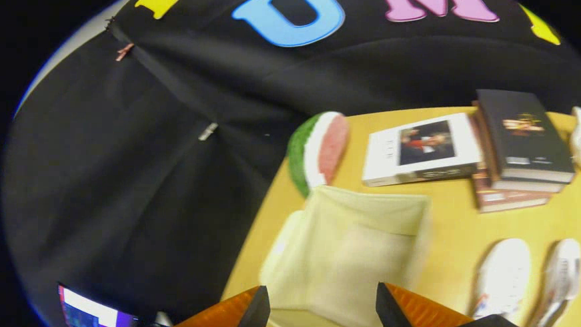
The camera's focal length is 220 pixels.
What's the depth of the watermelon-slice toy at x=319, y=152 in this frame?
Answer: 0.538 m
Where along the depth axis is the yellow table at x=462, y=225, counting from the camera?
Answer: 0.306 m
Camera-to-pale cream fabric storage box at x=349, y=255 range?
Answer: 0.405 m
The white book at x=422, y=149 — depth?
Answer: 0.419 m
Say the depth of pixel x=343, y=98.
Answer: 0.791 m
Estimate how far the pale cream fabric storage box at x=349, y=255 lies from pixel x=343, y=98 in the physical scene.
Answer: 0.644 m
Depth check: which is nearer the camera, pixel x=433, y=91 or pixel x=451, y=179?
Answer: Pixel x=451, y=179
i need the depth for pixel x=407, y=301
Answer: 0.089 m
